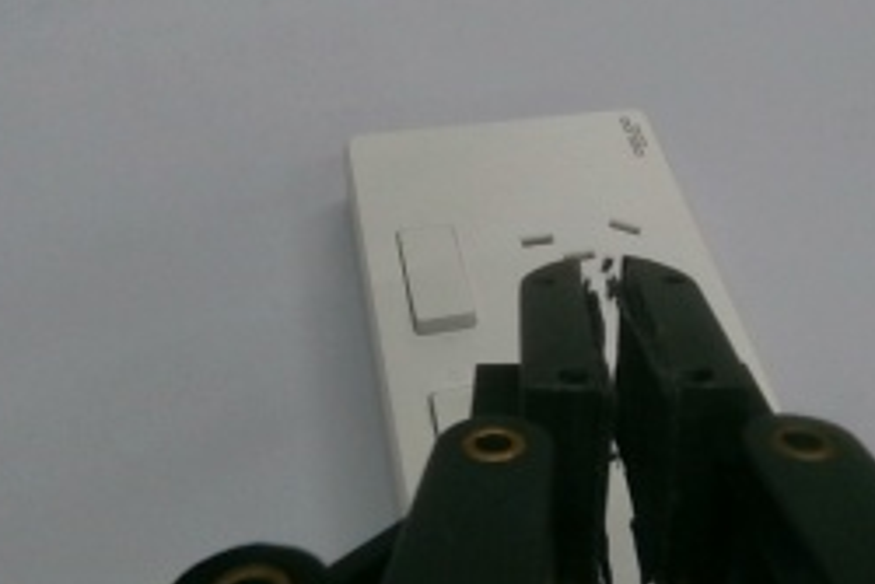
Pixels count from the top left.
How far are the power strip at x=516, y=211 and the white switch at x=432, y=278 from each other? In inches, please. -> ~1.2 in
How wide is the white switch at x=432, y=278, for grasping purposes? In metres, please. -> ~0.014 m
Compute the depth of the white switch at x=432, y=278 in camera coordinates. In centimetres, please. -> ~17.6 cm
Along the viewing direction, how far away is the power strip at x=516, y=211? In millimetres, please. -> ~192 mm
